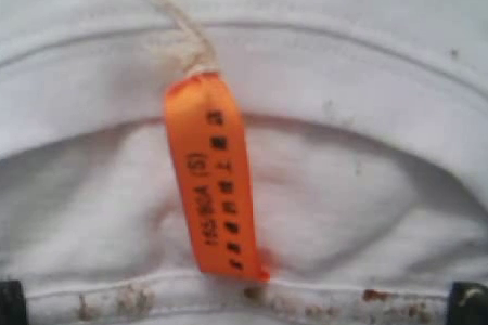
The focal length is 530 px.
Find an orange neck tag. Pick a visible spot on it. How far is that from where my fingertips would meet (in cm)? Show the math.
Where the fingertips would meet: pixel (240, 320), depth ~ 12.0 cm
Orange neck tag: pixel (212, 177), depth ~ 9.6 cm
Ahead = object depth - fingertip depth = 9.6 - 12.0 = -2.4 cm
Right of the fingertips ~ -0.5 cm
Down from the fingertips ~ -3.2 cm
Total distance = sqrt(ahead**2 + right**2 + down**2) = sqrt((-2.4)**2 + (-0.5)**2 + (-3.2)**2) = 4.0 cm
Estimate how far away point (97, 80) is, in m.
0.109
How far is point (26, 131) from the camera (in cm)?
11.2
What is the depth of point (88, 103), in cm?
11.0
